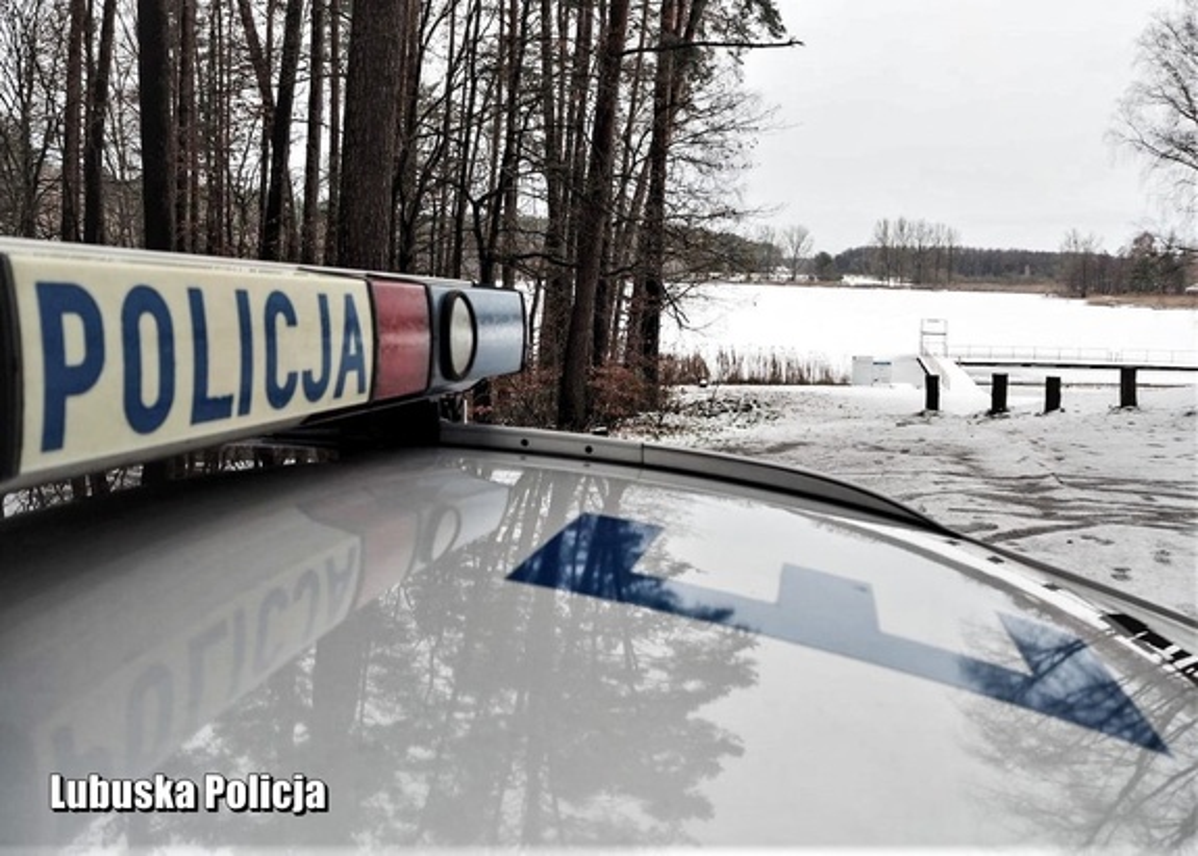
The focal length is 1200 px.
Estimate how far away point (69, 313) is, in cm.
87.1
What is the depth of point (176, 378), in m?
0.964
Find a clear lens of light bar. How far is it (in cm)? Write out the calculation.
Pixel: (457, 336)
Opposite edges: (457, 292), (457, 380)
Apparent size = 380 − 292 = 88 px
Real size ≈ 10.9 cm
Depth = focal length × real size ÷ apparent size = 1200 × 10.9 ÷ 88 = 148.6 cm
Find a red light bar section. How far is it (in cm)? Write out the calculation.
Pixel: (401, 338)
Opposite edges: (401, 282), (401, 396)
Apparent size = 396 − 282 = 114 px
Real size ≈ 13.0 cm
Depth = focal length × real size ÷ apparent size = 1200 × 13.0 ÷ 114 = 136.8 cm
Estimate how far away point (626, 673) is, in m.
0.966
